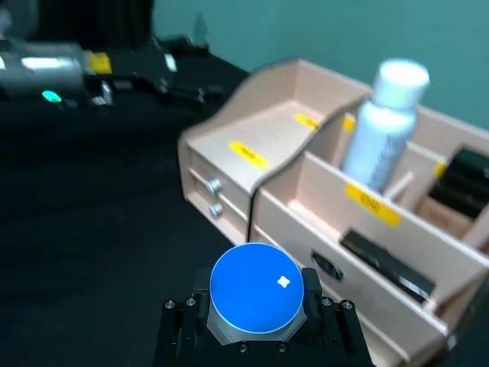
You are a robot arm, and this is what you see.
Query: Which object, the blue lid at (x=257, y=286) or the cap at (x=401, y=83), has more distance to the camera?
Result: cap
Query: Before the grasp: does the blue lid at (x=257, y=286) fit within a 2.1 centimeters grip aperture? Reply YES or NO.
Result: NO.
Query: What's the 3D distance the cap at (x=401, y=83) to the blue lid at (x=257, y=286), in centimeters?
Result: 16.9
